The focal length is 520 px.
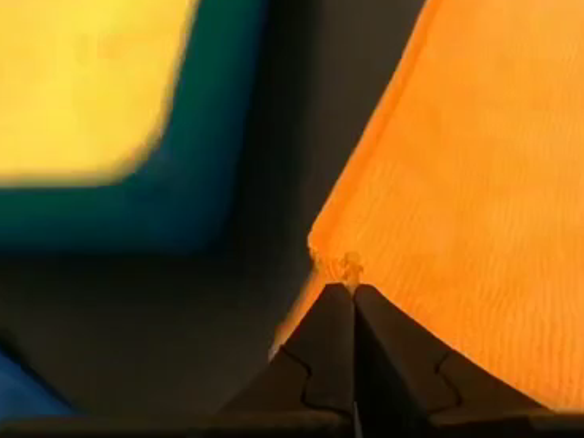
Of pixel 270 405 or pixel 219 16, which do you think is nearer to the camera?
pixel 270 405

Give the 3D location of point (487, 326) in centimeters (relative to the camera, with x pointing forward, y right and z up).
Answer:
(16.2, 6.2, -3.4)

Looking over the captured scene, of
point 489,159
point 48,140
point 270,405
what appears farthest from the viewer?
point 48,140

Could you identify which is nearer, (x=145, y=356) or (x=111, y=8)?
(x=145, y=356)

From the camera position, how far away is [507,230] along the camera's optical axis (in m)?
0.176

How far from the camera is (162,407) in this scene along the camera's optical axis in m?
0.184

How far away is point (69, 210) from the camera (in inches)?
6.68

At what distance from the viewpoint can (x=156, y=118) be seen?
0.717 ft

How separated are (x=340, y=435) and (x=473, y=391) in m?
0.033

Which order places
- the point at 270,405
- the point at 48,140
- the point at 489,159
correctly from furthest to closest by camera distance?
the point at 48,140
the point at 489,159
the point at 270,405

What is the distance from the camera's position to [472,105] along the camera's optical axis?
20.3 cm

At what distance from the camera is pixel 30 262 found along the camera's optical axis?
0.747 feet

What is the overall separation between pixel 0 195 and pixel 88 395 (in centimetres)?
8.1

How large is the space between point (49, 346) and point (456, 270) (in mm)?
160

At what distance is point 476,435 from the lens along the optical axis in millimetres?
46

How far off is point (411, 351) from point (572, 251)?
12.1 cm

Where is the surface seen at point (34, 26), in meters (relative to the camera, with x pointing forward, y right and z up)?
(0.271, -0.135, 0.101)

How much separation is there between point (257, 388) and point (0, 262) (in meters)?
0.210

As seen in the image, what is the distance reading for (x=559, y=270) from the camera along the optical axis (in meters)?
0.166

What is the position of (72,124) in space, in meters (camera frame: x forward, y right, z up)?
(0.230, -0.098, 0.042)

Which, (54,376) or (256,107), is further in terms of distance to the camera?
(256,107)

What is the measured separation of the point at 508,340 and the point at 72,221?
150mm

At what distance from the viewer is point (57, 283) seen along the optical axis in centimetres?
21.9
